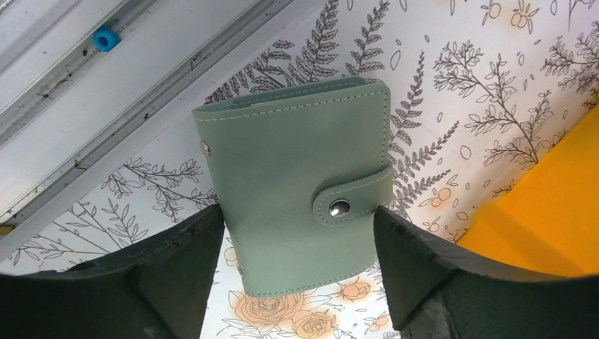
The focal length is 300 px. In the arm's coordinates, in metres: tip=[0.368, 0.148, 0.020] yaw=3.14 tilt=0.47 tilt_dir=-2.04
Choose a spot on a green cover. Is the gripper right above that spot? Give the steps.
Green cover: at (296, 139)
Going straight down, the gripper lands at: (296, 210)
Offset right in the image ≈ -0.002 m
Offset up in the image ≈ 0.041 m
Image right, in the arm's axes = (cos(yaw), sin(yaw)) = (cos(3.14), sin(3.14)) = (-1.000, 0.002)
Image up, in the arm's axes = (-sin(yaw), cos(yaw)) = (-0.002, -1.000)
Move = offset right × image right + offset up × image up = -0.002 × (-1.000, 0.002) + 0.041 × (-0.002, -1.000) = (0.002, -0.041) m
Target = tip + move = (0.368, 0.148) + (0.002, -0.041) = (0.370, 0.107) m
Length of the move = √(0.002² + (-0.041)²) = 0.041 m
Lined up (within 0.02 m)? 0.041 ≥ 0.02, so no
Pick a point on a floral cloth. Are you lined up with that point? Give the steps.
Floral cloth: at (485, 63)
Going straight down, the gripper lands at: (296, 210)
Offset right in the image ≈ 0.093 m
Offset up in the image ≈ 0.066 m
Image right, in the arm's axes = (cos(yaw), sin(yaw)) = (cos(3.14), sin(3.14)) = (-1.000, 0.002)
Image up, in the arm's axes = (-sin(yaw), cos(yaw)) = (-0.002, -1.000)
Move = offset right × image right + offset up × image up = 0.093 × (-1.000, 0.002) + 0.066 × (-0.002, -1.000) = (-0.093, -0.066) m
Target = tip + move = (0.368, 0.148) + (-0.093, -0.066) = (0.275, 0.082) m
Length of the move = √((-0.093)² + (-0.066)²) = 0.114 m
Lined up (within 0.02 m)? 0.114 ≥ 0.02, so no
